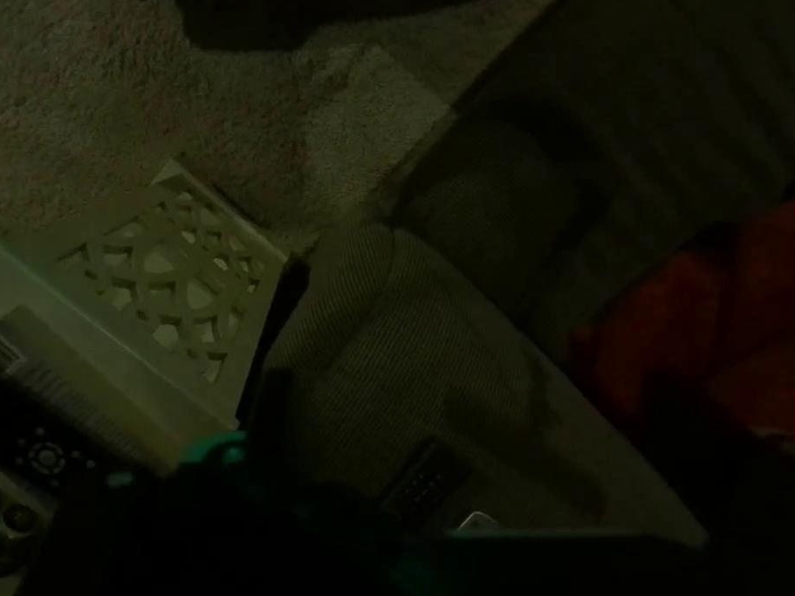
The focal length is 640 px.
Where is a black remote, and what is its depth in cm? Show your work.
Location: (426, 481)
Edge pixels: (402, 467), (445, 501)
Apparent span = √((445 − 402)² + (501 − 467)²) = 55 px
Real span ≈ 5.2 cm
Distance from the camera = focal length × real span ÷ apparent span = 640 × 5.2 ÷ 55 = 60.5 cm
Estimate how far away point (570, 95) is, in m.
0.799
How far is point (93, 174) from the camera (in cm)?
120.8
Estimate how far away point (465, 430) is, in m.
0.643
